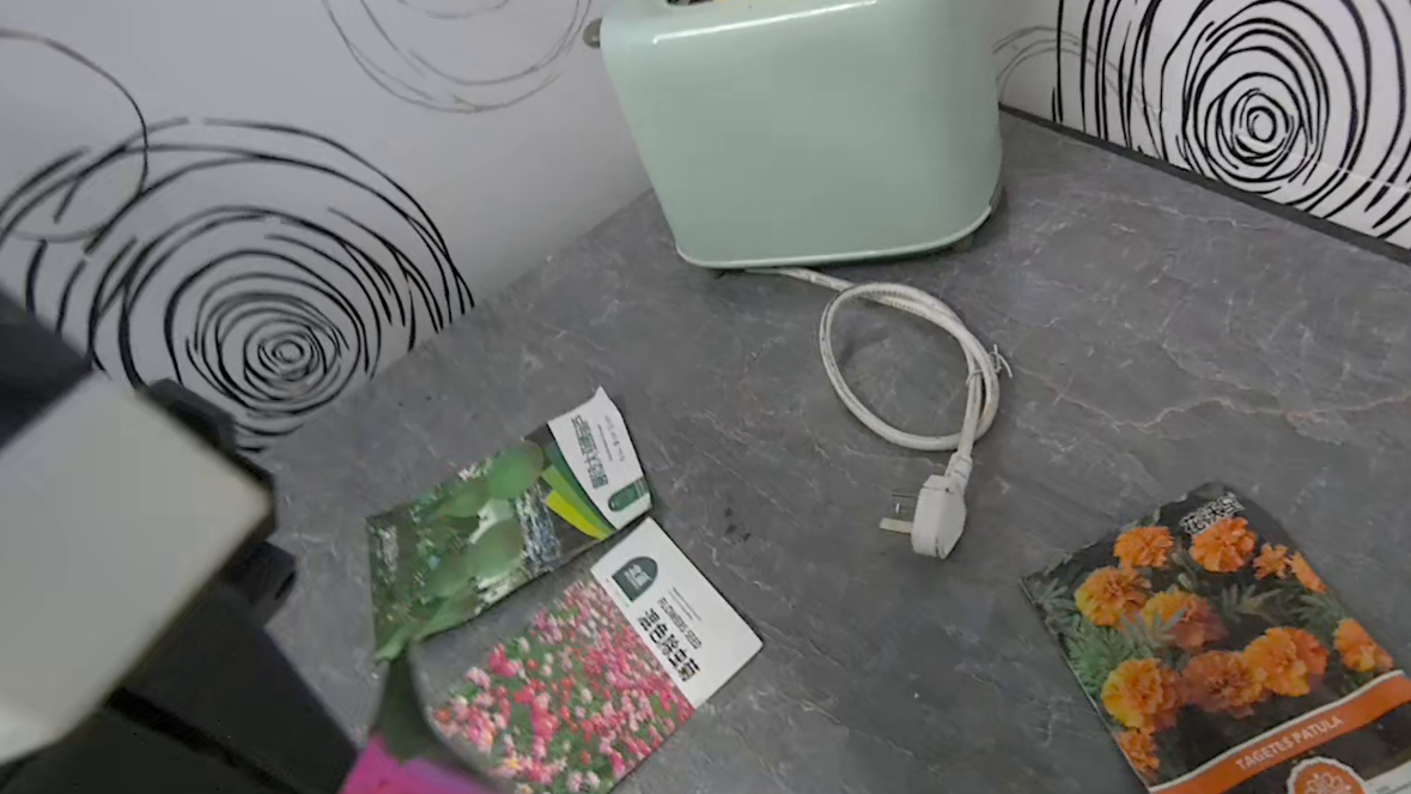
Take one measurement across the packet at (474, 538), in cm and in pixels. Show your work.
Actual size ≈ 17.5 cm
Edges: (371, 596), (633, 450)
Apparent size = sqrt((633 - 371)^2 + (596 - 450)^2) = 300 px
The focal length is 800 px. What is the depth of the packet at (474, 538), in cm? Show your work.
Distance = focal length * actual size / apparent size = 800 * 17.5 / 300 = 46.7 cm
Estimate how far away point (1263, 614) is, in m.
0.334
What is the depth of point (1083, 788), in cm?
31.9
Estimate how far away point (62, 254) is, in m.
0.546
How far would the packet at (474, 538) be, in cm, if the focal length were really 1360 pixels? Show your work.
Distance = focal length * actual size / apparent size = 1360 * 17.5 / 300 = 79.3 cm
